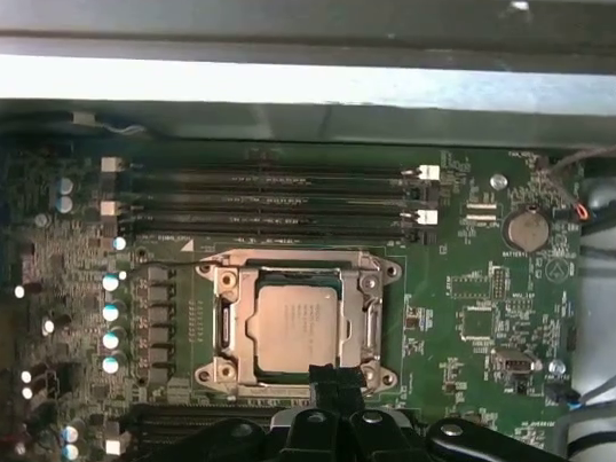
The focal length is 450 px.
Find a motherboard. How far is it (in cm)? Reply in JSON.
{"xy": [183, 274], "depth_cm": 23.0}
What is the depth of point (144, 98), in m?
0.08
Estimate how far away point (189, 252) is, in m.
0.23
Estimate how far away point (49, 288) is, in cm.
23.0
